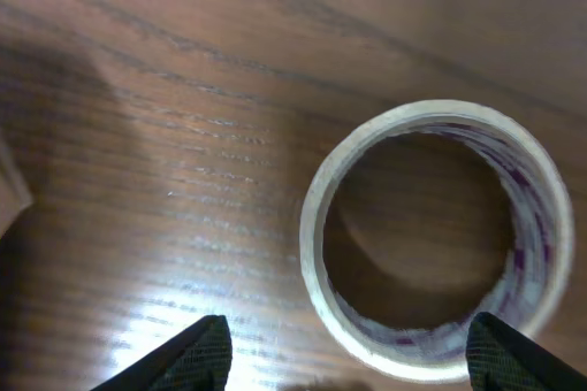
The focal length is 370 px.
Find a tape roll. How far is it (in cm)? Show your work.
Location: (416, 355)
Opposite edges: (318, 313), (552, 162)
Size in pixels = √((552 - 318)² + (313 - 162)²) = 278 px
Physical size ≈ 9.1 cm
Depth = focal length · physical size / size in pixels = 370 · 9.1 / 278 = 12.1 cm
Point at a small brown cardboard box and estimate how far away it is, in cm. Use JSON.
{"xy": [7, 199], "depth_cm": 12.2}
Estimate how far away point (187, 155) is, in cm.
13.1
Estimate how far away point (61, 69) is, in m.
0.12
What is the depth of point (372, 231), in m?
0.14
